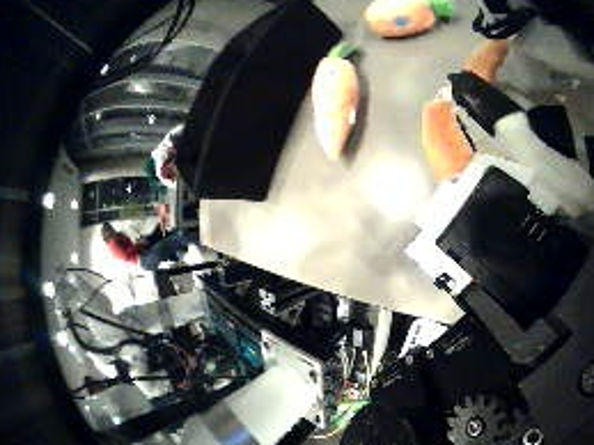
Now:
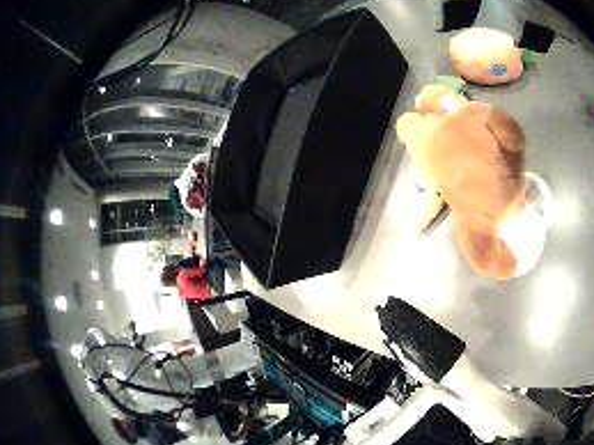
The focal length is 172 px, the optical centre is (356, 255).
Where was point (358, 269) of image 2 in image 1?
[280, 197]
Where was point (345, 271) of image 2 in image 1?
[269, 200]
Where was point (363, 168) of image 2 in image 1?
[289, 112]
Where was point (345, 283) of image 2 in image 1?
[268, 209]
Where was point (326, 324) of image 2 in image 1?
[257, 259]
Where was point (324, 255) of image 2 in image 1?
[249, 180]
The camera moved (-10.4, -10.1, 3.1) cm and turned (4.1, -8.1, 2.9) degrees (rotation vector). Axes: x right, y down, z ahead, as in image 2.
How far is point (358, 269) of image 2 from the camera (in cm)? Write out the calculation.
Match in image 1: (280, 197)
Lens distortion: too large to triangulate
Depth ≈ 28.5 cm
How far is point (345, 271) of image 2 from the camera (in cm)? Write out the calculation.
Match in image 1: (269, 200)
Lens distortion: too large to triangulate
Depth ≈ 30.3 cm
